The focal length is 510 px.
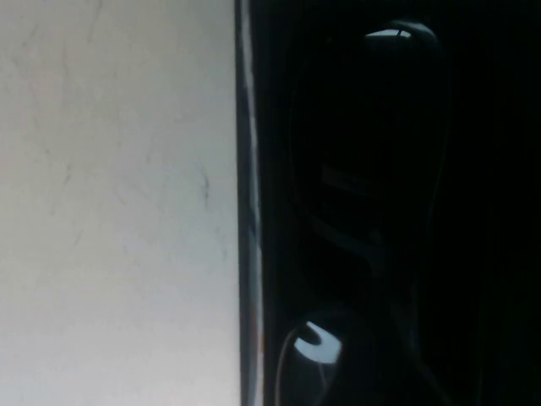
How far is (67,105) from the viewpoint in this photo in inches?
5.92
